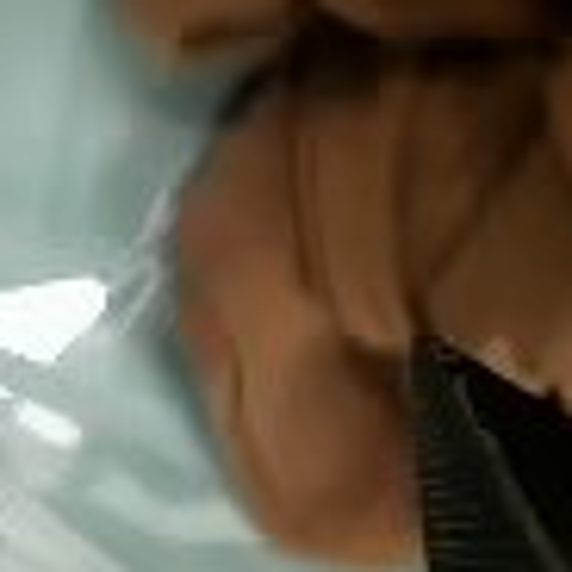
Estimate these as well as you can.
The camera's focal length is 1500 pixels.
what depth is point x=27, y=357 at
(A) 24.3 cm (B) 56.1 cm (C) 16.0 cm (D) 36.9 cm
(A)
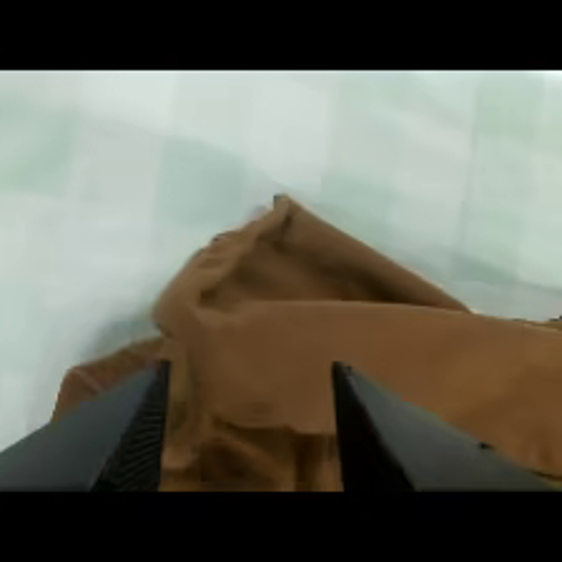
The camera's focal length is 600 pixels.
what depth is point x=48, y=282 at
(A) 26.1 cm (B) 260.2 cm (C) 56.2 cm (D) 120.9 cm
(A)
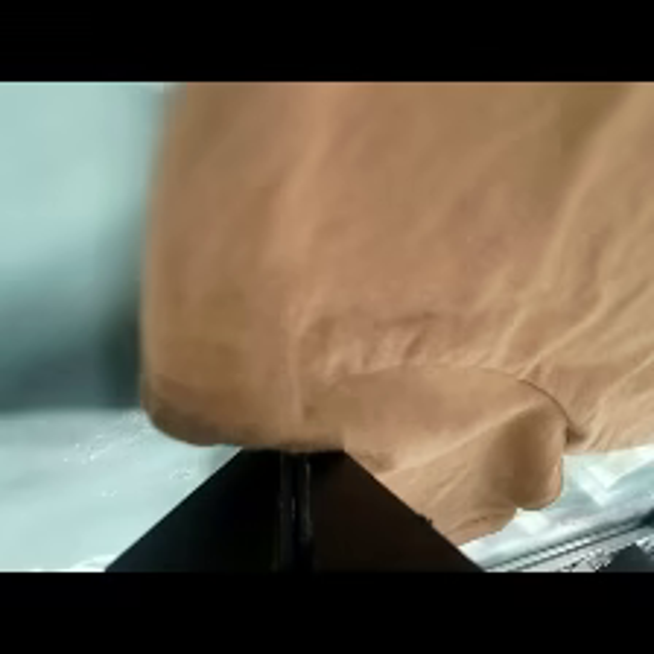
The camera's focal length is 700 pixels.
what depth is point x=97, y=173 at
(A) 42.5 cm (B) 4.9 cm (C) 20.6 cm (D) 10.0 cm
(D)
